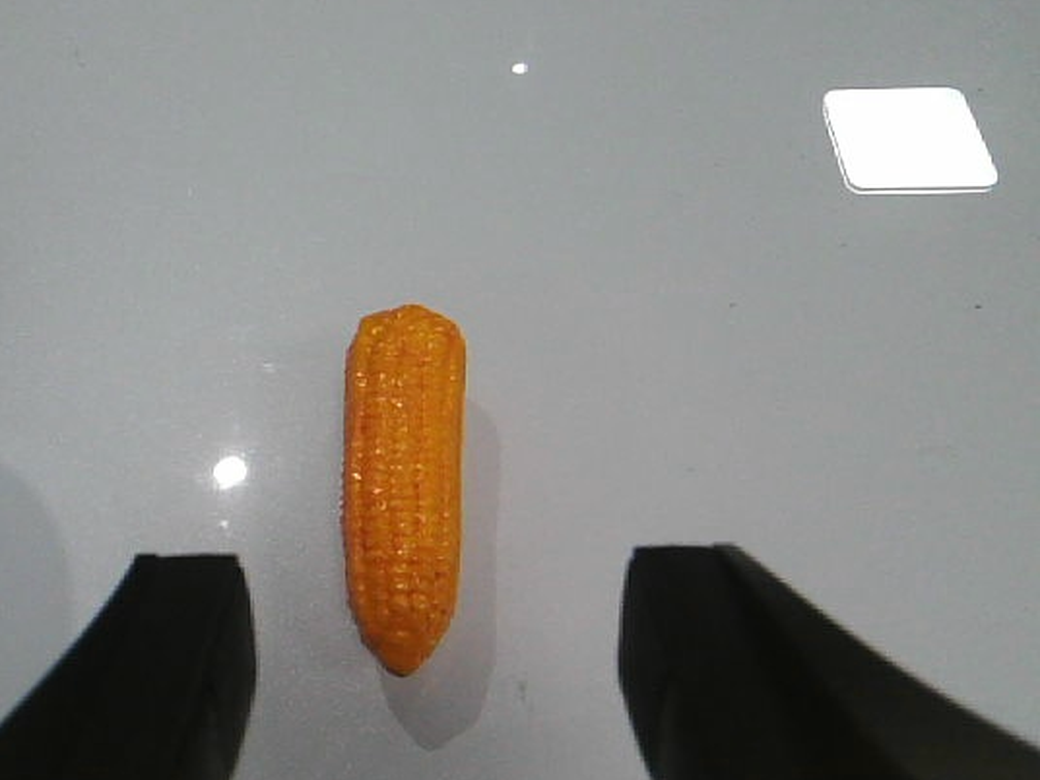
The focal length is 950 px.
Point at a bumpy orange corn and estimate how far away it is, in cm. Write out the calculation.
Position in the image: (408, 352)
Edge pixels: (397, 674), (407, 305)
Apparent span = sqrt((407 - 397)^2 + (674 - 305)^2) = 369 px
Real span: about 13.2 cm
Depth = focal length * real span / apparent span = 950 * 13.2 / 369 = 34.0 cm
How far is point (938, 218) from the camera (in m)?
0.427
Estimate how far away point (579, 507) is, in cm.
35.3
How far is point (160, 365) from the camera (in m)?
0.400
